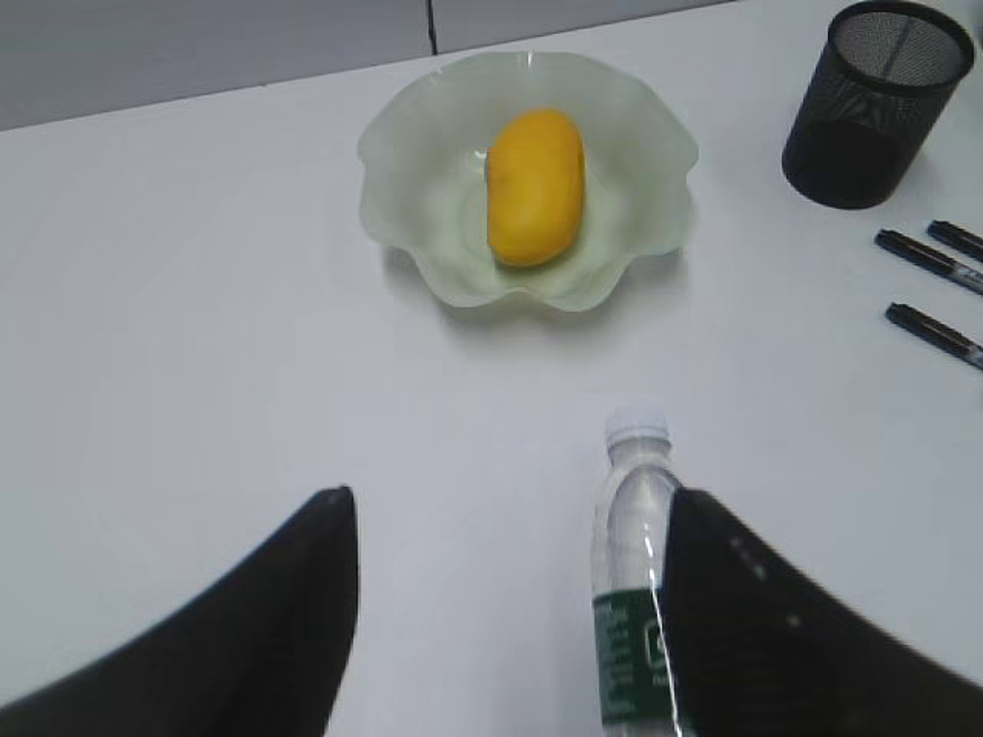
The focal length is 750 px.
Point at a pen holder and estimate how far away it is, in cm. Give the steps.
Position in the image: (876, 109)
Endpoints: (810, 82), (933, 128)
Size in pixels = √((933 - 810)² + (128 - 82)²) = 131 px
Physical size ≈ 7.6 cm
Depth = focal length · physical size / size in pixels = 750 · 7.6 / 131 = 43.5 cm
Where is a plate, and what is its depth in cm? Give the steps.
Position in the image: (398, 171)
Endpoints: (365, 174), (688, 187)
Size in pixels = √((688 - 365)² + (187 - 174)²) = 323 px
Physical size ≈ 19.8 cm
Depth = focal length · physical size / size in pixels = 750 · 19.8 / 323 = 46.0 cm
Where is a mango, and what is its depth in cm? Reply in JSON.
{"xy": [535, 183], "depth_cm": 45.7}
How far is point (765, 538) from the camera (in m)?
0.394
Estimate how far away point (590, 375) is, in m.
0.448
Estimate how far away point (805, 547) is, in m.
0.390
